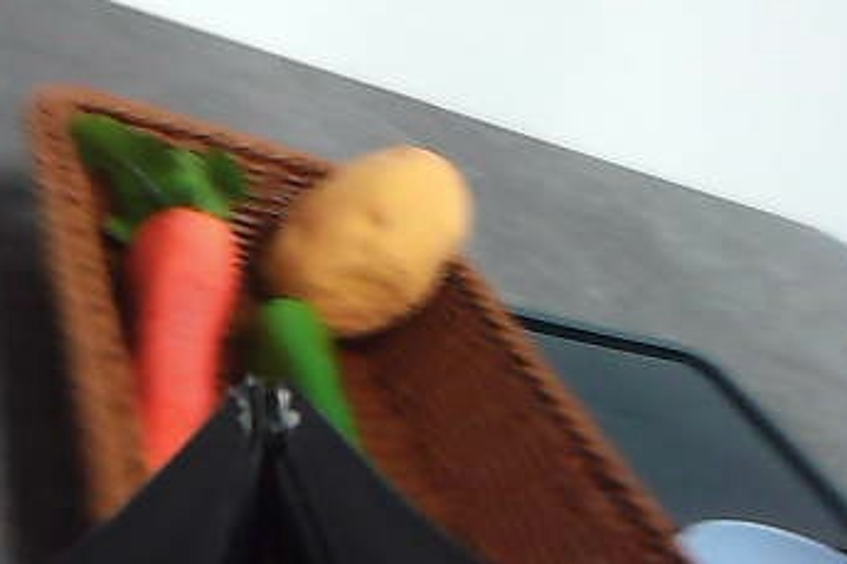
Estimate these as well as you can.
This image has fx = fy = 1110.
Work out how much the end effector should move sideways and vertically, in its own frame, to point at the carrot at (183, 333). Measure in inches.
It's 1.1in to the left and 3.9in down in the gripper's frame.
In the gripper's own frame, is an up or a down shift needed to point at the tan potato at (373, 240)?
It's down.
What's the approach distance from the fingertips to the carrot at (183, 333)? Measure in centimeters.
That'd be 20.9cm.
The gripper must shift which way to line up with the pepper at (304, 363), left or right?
Right!
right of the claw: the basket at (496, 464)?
Yes
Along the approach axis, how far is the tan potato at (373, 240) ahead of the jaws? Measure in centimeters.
28.7cm forward.
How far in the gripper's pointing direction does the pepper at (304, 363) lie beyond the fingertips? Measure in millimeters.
221mm along the approach axis.
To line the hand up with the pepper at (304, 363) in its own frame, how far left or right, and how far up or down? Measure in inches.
The sideways and vertical offset from the gripper's axis to the pepper at (304, 363) is 0.5in to the right and 4.5in down.
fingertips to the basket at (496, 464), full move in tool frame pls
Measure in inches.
Measured from the fingertips in the gripper's own frame, the basket at (496, 464) lies 3.2in to the right, 6.2in down and 8.8in forward.
